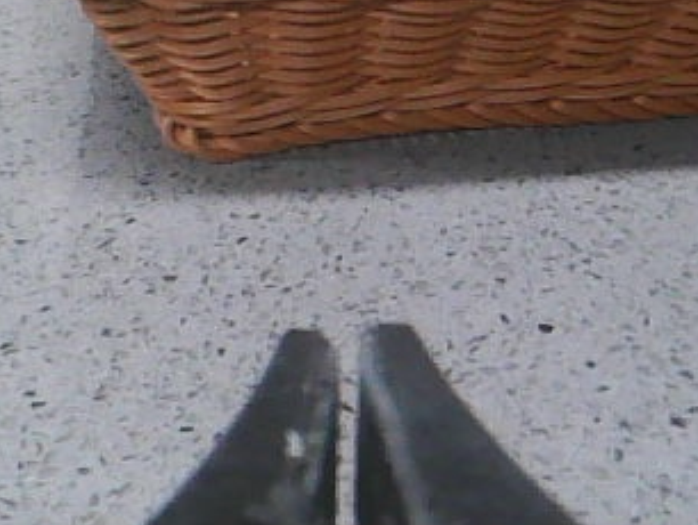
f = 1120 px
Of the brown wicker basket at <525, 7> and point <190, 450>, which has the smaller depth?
point <190, 450>
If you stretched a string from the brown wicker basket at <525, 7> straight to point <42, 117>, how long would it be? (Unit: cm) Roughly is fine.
12
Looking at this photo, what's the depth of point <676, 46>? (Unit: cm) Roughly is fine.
24
